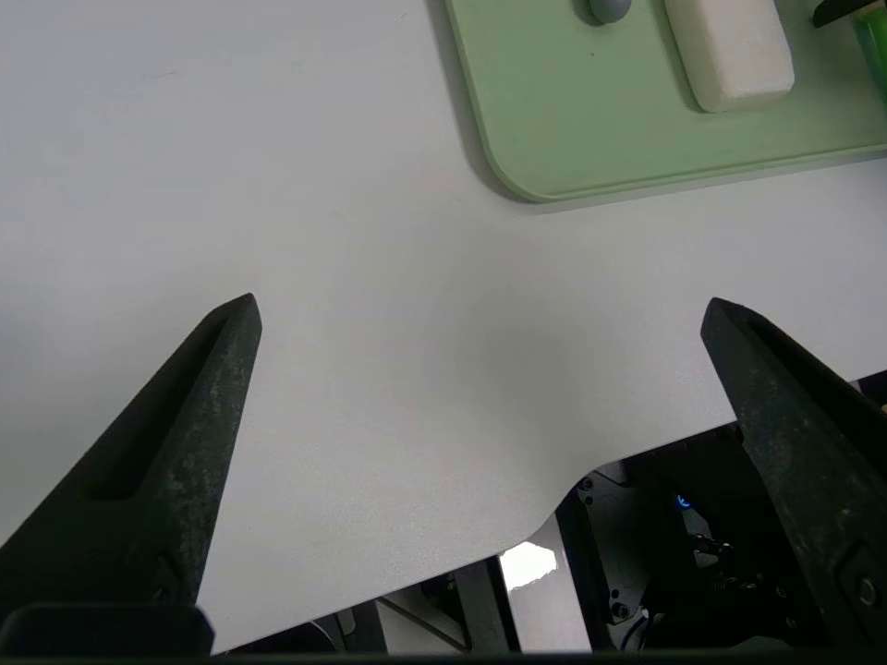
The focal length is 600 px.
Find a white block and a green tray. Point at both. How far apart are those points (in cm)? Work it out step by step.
White block: pixel (728, 30), depth ≈ 34.4 cm
Green tray: pixel (597, 127), depth ≈ 34.0 cm
Difference across the image ≈ 9.8 cm
Depth difference = 34.4 - 34.0 = 0.4 cm
Distance = sqrt(difference across the image^2 + depth difference^2) = sqrt(9.8^2 + 0.4^2) = 9.8 cm
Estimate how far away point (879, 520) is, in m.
0.077
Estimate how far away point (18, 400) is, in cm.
24.4
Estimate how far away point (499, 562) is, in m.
0.379
